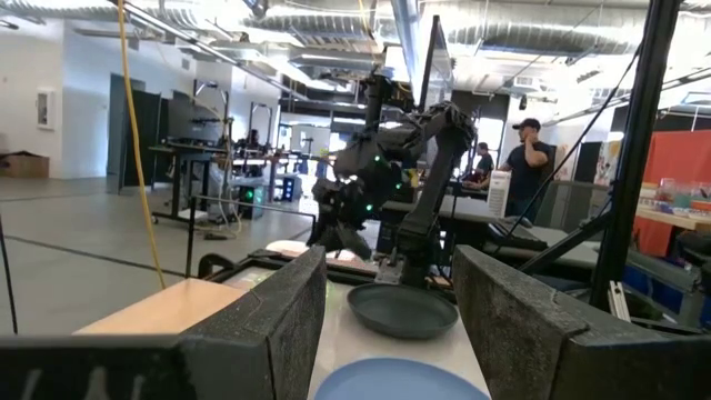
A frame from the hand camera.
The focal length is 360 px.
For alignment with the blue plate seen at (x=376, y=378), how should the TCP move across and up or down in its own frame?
10 millimeters right; 288 millimeters down
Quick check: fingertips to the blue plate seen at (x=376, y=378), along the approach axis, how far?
236 millimeters
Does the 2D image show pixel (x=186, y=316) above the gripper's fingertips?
no
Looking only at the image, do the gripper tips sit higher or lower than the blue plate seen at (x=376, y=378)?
higher
